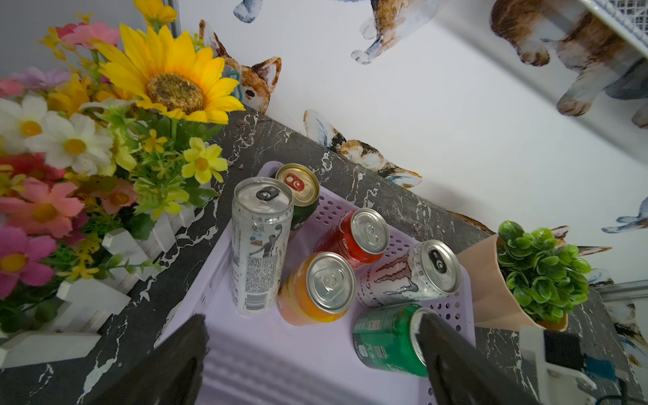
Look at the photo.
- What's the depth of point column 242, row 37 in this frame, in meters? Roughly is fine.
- Roughly 0.38 meters from the viewpoint.
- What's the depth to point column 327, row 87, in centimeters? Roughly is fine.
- 41 centimeters, roughly.
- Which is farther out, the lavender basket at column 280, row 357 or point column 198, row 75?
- The lavender basket at column 280, row 357 lies farther out.
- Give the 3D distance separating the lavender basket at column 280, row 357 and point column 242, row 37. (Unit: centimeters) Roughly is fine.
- Best guess: 45 centimeters.
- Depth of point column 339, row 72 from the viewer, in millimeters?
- 382 millimeters, roughly.
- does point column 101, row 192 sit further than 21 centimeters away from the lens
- No.
